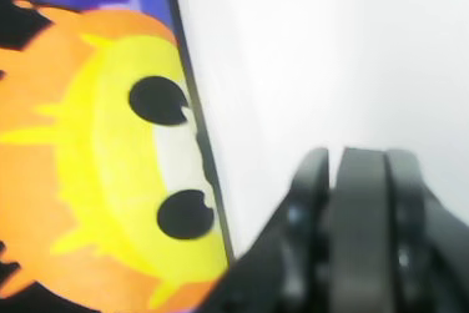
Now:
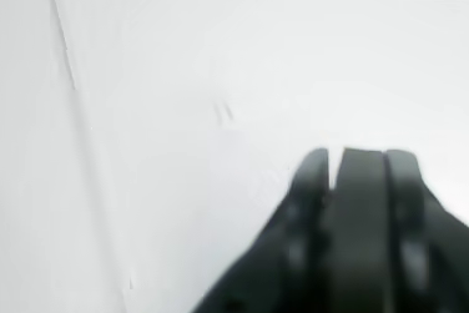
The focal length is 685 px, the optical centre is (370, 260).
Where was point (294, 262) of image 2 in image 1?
on the gripper
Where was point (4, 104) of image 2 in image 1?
out of view
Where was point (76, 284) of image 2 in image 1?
out of view
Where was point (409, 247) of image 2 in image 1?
on the gripper
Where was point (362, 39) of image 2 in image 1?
out of view
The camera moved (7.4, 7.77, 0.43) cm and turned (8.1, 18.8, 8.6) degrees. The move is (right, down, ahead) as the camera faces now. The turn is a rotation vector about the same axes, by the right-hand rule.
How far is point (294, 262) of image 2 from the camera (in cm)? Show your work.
In image 1: it moves with the camera, so can't triangulate
Depth by eye ~ 9.1 cm
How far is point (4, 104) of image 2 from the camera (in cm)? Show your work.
In image 1: out of view, so can't triangulate
Depth by eye ~ 17.9 cm
